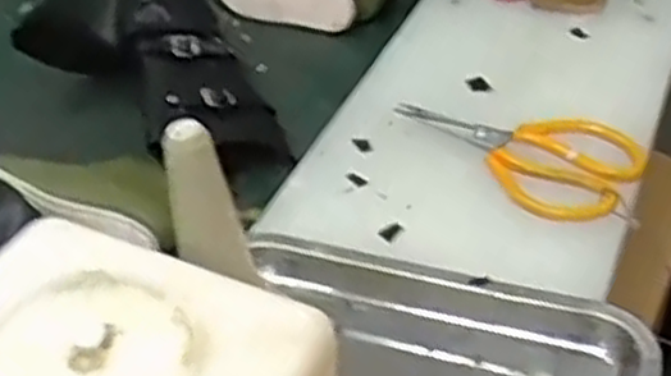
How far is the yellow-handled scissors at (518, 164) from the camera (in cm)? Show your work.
Edge pixels: (398, 114), (626, 134)
Actual span across the line of sight ≈ 17.4 cm
Apparent span = √((626 − 398)² + (134 − 114)²) = 229 px
Focal length ≈ 960 px
Depth = focal length × actual span ÷ apparent span = 960 × 17.4 ÷ 229 = 72.9 cm
